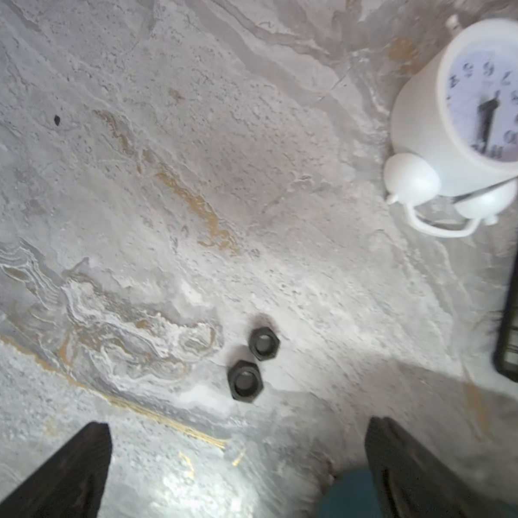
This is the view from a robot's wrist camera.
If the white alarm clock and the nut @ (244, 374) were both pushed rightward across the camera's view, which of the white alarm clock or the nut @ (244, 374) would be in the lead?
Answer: The white alarm clock.
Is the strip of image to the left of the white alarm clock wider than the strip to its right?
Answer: Yes.
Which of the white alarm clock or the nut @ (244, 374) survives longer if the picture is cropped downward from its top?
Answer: The nut.
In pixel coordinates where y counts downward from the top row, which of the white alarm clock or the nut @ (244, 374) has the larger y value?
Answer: The nut.
